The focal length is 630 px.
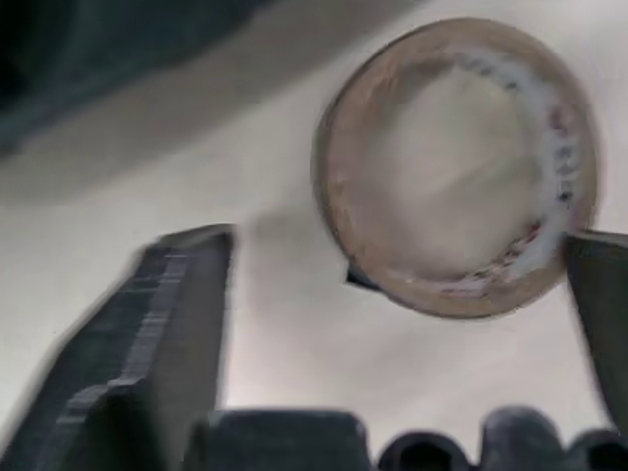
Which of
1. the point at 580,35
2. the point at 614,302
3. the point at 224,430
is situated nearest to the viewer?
the point at 224,430

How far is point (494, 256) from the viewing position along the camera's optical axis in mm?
119

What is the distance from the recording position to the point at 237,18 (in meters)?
0.098

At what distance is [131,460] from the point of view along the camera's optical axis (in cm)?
6.6

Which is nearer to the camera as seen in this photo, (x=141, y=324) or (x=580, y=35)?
(x=141, y=324)

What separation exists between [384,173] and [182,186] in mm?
37

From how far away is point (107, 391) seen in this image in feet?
0.204

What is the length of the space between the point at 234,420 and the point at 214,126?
7.1 centimetres

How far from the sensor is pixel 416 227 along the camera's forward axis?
0.389 feet

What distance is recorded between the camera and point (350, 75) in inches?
4.63

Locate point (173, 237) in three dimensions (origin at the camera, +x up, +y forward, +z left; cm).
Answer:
(0.0, 9.1, 2.0)

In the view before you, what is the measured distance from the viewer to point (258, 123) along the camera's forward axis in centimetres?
11.8

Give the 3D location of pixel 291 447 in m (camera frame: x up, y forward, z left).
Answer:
(-0.019, 0.055, 0.002)

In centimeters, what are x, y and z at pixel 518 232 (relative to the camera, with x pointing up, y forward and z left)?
(0.1, 11.9, -4.0)

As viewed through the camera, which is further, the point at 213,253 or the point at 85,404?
the point at 213,253

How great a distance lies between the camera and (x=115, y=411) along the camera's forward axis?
0.063 metres

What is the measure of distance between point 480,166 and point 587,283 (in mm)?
36

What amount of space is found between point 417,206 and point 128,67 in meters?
0.056

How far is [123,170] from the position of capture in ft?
0.380

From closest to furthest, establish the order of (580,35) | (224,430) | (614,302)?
(224,430) < (614,302) < (580,35)

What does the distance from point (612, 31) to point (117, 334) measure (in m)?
0.111

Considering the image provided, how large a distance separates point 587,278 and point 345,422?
0.185 feet

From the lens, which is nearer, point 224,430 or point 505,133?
point 224,430
